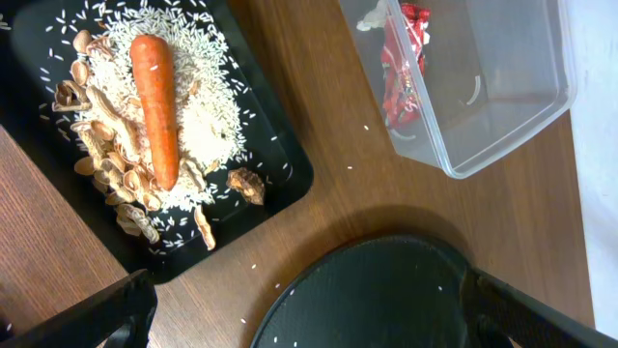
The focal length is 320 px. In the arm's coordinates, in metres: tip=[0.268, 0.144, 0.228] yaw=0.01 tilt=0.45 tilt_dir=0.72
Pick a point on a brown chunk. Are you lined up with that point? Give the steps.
Brown chunk: at (245, 183)
Where the gripper would land: (227, 171)
Gap right in the picture ≈ 0.016 m
Gap up in the picture ≈ -0.010 m
Picture right, in the arm's axes = (cos(yaw), sin(yaw)) = (cos(0.01), sin(0.01)) = (1.000, 0.010)
Picture up, in the arm's axes = (-sin(yaw), cos(yaw)) = (-0.010, 1.000)
Move = gap right × picture right + gap up × picture up = 0.016 × (1.000, 0.010) + (-0.010) × (-0.010, 1.000) = (0.016, -0.010) m
Goal = tip + move = (0.268, 0.144) + (0.016, -0.010) = (0.284, 0.134) m
Distance to move = √(0.016² + (-0.010)²) = 0.019 m
Lined up (within 0.02 m)? 0.019 < 0.02, so yes
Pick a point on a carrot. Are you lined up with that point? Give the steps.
Carrot: at (151, 52)
Where the gripper would land: (227, 171)
Gap right in the picture ≈ -0.059 m
Gap up in the picture ≈ 0.104 m
Picture right, in the arm's axes = (cos(yaw), sin(yaw)) = (cos(0.01), sin(0.01)) = (1.000, 0.010)
Picture up, in the arm's axes = (-sin(yaw), cos(yaw)) = (-0.010, 1.000)
Move = gap right × picture right + gap up × picture up = -0.059 × (1.000, 0.010) + 0.104 × (-0.010, 1.000) = (-0.060, 0.103) m
Goal = tip + move = (0.268, 0.144) + (-0.060, 0.103) = (0.208, 0.247) m
Distance to move = √((-0.060)² + 0.103²) = 0.119 m
Lined up (within 0.02 m)? 0.119 ≥ 0.02, so no
